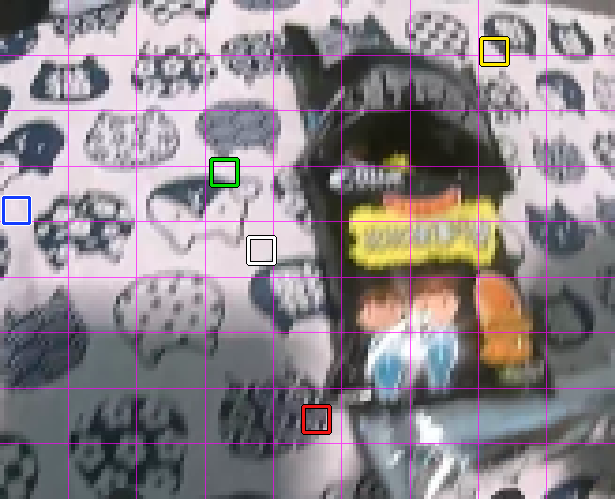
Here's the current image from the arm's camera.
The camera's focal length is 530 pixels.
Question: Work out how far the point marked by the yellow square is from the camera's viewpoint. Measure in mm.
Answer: 296 mm

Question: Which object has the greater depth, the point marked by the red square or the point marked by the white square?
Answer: The point marked by the white square

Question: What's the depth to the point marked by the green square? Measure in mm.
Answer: 230 mm

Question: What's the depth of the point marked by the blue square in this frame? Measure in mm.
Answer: 194 mm

